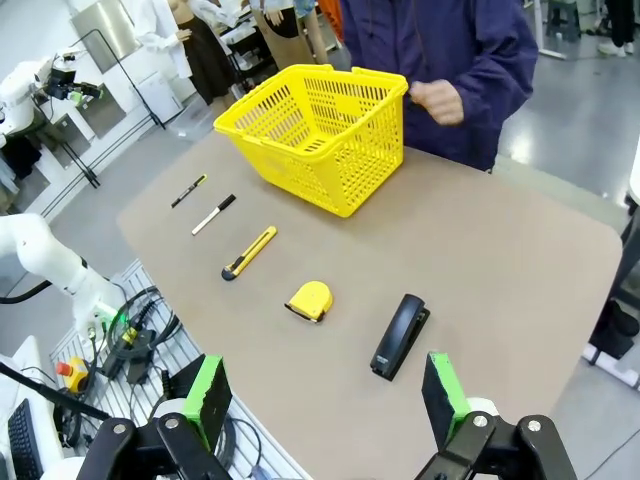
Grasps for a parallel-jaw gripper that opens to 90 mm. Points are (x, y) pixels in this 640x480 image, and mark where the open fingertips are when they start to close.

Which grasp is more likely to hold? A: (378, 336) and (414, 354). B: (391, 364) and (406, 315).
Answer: A

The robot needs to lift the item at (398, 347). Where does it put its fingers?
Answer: [[381, 324], [420, 351]]

